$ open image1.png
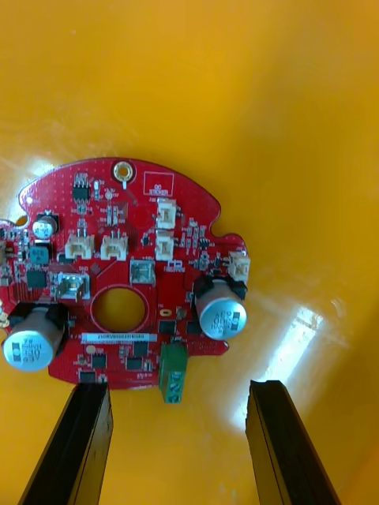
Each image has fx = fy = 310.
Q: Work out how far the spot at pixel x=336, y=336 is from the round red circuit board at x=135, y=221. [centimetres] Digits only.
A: 10.0
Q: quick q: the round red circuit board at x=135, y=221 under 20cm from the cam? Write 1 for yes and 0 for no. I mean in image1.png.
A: 1
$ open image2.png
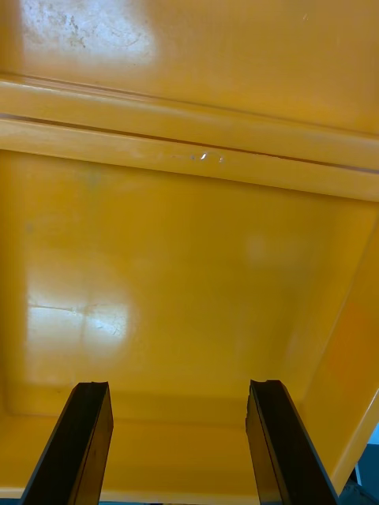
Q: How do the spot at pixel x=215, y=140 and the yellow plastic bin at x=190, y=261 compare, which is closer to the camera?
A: spot at pixel x=215, y=140
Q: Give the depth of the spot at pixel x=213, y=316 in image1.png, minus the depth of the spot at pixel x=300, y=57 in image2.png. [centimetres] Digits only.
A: -9.7
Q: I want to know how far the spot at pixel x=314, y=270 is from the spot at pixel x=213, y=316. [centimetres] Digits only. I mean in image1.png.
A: 5.3
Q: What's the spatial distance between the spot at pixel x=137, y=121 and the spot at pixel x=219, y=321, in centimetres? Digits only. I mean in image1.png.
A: 7.5
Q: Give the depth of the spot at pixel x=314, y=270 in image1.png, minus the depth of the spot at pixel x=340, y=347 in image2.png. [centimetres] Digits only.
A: -14.6
